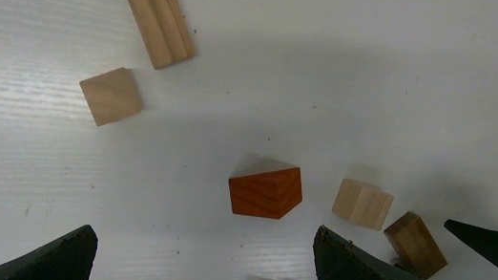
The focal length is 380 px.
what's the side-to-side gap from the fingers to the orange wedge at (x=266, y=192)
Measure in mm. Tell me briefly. Approximately 41 mm right.
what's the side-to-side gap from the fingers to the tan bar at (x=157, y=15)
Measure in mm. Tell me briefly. Approximately 34 mm left.
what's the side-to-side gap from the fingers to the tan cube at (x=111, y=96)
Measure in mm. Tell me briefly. Approximately 62 mm left.
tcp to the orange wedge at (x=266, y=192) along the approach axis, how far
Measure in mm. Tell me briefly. 92 mm forward.
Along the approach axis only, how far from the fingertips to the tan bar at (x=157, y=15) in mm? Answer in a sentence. I'd say 158 mm.
